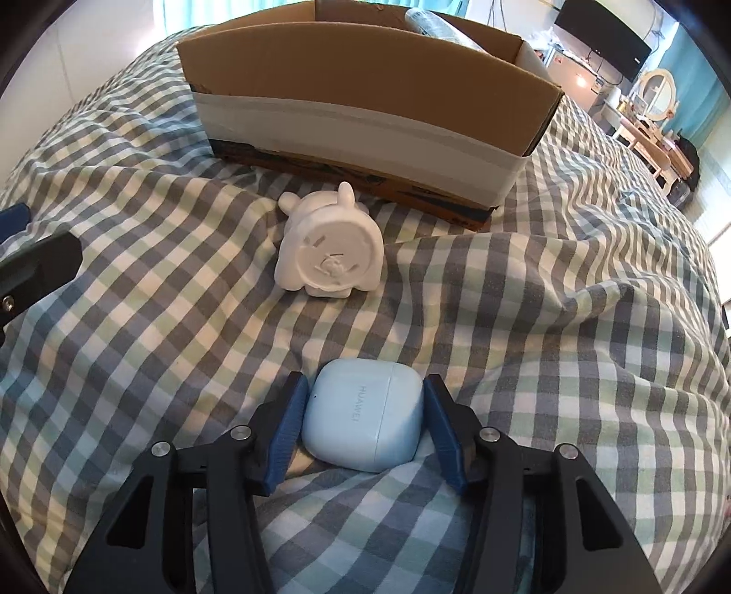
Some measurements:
### Need depth of the white rabbit figurine near 331,249 from the camera.
11.7 cm

### Which is the closer of the two, the surface at 371,133 or the pale blue earbud case near 362,413?
the pale blue earbud case near 362,413

### Identify the one closer to the camera: the open cardboard box near 365,105 or the surface at 227,137.
the open cardboard box near 365,105

### I need the actual distance from the white rabbit figurine near 331,249 to the pale blue earbud case near 362,413, not the on-screen one.
6.8 cm

### Which sits in front relative to the camera, the surface at 533,313 or the surface at 265,337?
the surface at 533,313

